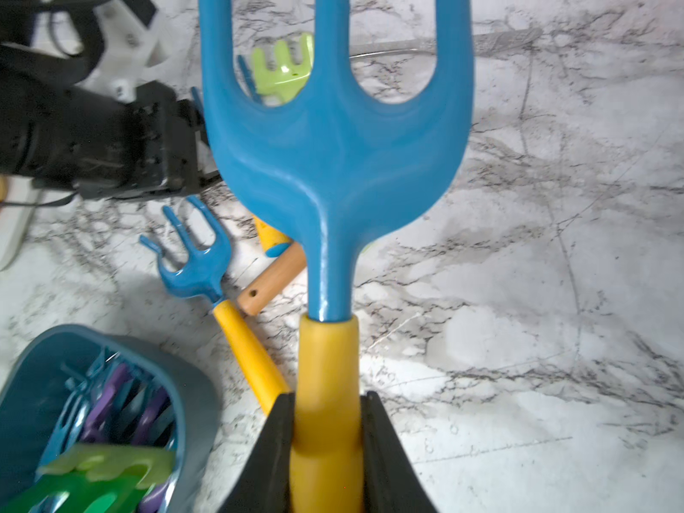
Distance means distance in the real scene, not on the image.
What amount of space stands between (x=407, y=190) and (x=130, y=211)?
1.144ft

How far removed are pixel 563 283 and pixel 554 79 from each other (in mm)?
178

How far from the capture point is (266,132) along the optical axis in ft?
0.245

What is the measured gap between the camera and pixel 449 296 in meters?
0.244

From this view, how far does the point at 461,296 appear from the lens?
24.3 cm

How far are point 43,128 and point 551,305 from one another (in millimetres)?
338

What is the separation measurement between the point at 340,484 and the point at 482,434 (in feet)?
0.631

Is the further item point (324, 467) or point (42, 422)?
point (42, 422)

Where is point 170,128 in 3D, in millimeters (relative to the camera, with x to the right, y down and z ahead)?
(-115, -80, 185)

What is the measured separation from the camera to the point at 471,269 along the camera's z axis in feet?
0.809

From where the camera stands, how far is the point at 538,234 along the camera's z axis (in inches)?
9.66

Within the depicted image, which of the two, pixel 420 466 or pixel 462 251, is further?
pixel 462 251

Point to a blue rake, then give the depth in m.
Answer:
[334,155], 0.073 m

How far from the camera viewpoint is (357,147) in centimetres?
7.3

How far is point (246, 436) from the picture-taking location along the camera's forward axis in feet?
0.788

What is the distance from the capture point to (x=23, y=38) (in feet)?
0.372

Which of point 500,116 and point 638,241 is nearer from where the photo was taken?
point 638,241

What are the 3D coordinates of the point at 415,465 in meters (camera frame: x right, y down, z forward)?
(0.053, 0.143, 0.220)
